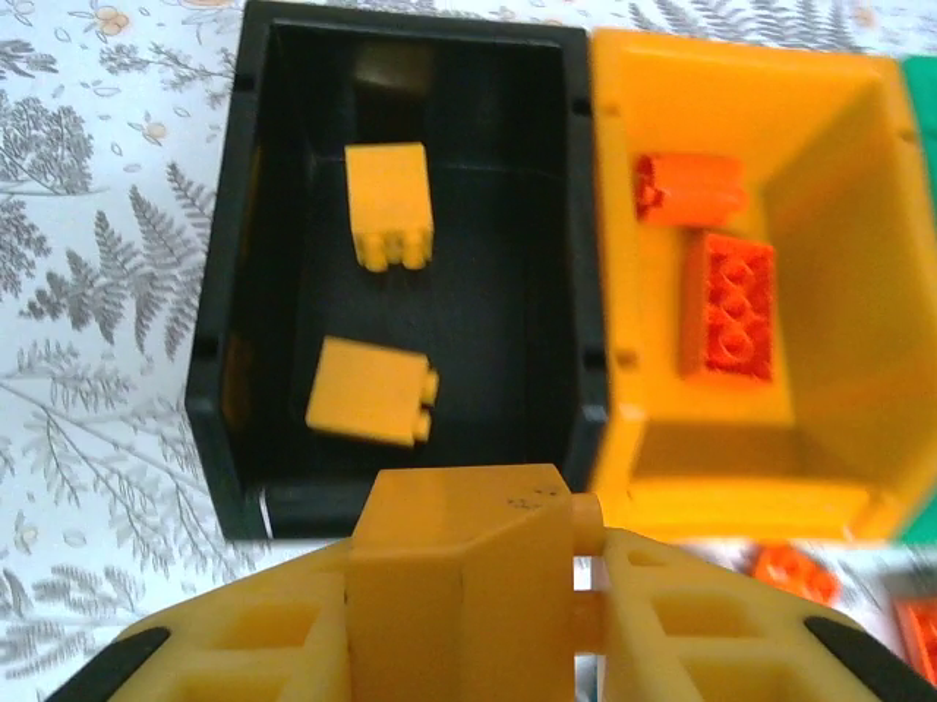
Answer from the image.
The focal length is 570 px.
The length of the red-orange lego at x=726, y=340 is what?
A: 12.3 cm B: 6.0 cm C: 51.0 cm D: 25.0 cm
B
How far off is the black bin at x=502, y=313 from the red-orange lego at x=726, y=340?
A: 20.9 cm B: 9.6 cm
B
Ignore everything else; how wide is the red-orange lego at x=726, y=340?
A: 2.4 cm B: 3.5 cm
B
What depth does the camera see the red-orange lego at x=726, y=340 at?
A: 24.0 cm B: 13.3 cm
A
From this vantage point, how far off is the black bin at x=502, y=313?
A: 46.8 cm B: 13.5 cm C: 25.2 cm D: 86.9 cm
C
